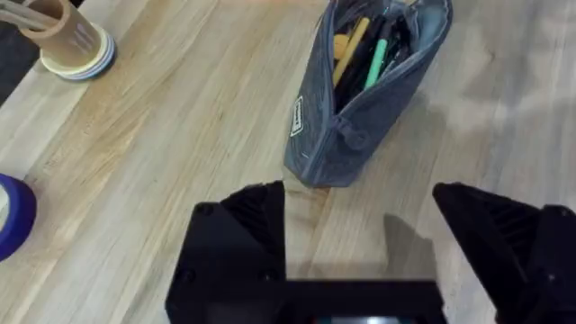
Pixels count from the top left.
Input: Say how far the bag at (360, 118) is from the surface at (405, 133).
(1) 22.8 cm
(2) 14.9 cm
(3) 9.8 cm
Output: (3) 9.8 cm
Input: How far from the camera would you say the bag at (360, 118) is?
(1) 14.5 cm
(2) 28.6 cm
Output: (2) 28.6 cm
Input: From where the camera is, is the surface at (405, 133) the more distant one compared to the surface at (403, 69)?
(1) Yes
(2) No
Output: (1) Yes
Input: Along the viewing direction, how far away is the yellow pen at (351, 45)?
(1) 5.4 cm
(2) 35.1 cm
(3) 10.1 cm
(4) 18.8 cm
Output: (2) 35.1 cm
Input: The surface at (48, 207) vs the surface at (370, 88): is the first one nearer the camera?
(1) Yes
(2) No
Output: (2) No
